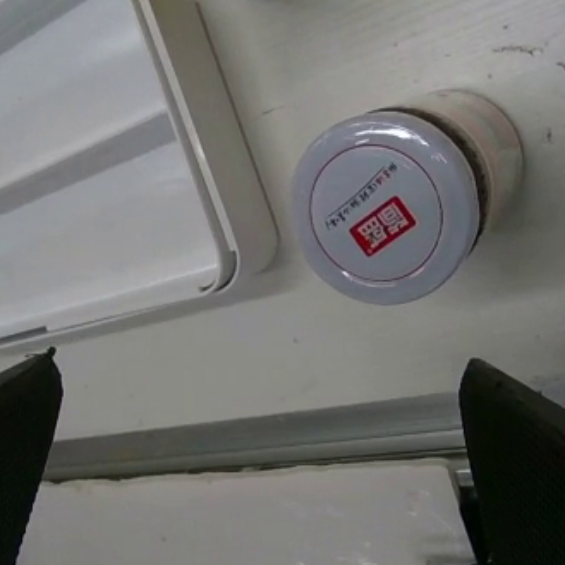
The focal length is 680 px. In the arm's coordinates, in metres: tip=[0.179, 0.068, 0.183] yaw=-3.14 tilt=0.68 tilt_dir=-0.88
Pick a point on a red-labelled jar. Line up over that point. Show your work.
Red-labelled jar: at (399, 201)
Going straight down, the gripper lands at: (385, 266)
Gap right in the picture ≈ 0.003 m
Gap up in the picture ≈ 0.022 m
Picture right, in the arm's axes = (cos(yaw), sin(yaw)) = (cos(-3.14), sin(-3.14)) = (-1.000, -0.002)
Picture up, in the arm's axes = (-sin(yaw), cos(yaw)) = (0.002, -1.000)
Move = gap right * picture right + gap up * picture up = 0.003 * (-1.000, -0.002) + 0.022 * (0.002, -1.000) = (-0.003, -0.022) m
Target = tip + move = (0.179, 0.068) + (-0.003, -0.022) = (0.176, 0.046) m
Length of the move = sqrt((-0.003)^2 + (-0.022)^2) = 0.022 m
Lined up before moving (within 0.02 m)? 0.022 >= 0.02, so no
